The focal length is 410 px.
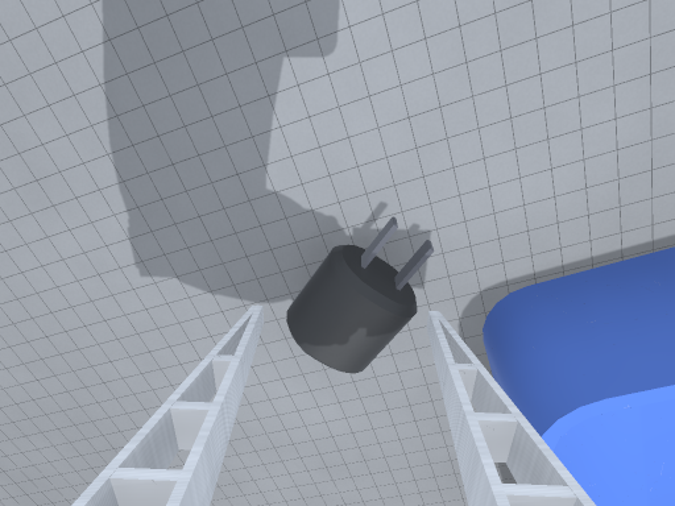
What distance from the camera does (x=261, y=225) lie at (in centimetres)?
13.5

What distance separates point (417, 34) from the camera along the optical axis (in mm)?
108

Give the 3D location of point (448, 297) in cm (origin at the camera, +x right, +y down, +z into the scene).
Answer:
(3.8, 1.5, 14.3)

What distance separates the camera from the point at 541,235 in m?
0.131

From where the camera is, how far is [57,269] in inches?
5.77

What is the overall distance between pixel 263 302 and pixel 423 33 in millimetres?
98

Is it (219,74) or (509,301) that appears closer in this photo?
(219,74)

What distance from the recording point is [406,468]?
0.182 meters

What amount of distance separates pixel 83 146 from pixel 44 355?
92 mm

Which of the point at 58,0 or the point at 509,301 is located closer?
the point at 58,0

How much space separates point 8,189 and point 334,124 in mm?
108

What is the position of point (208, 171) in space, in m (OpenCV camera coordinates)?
(-0.040, -0.025, 0.128)

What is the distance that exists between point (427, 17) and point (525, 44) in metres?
0.026

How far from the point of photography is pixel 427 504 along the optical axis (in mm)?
192

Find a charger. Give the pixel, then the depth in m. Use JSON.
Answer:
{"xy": [355, 305], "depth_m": 0.114}

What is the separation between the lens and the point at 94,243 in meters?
0.141

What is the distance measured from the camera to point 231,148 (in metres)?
0.124
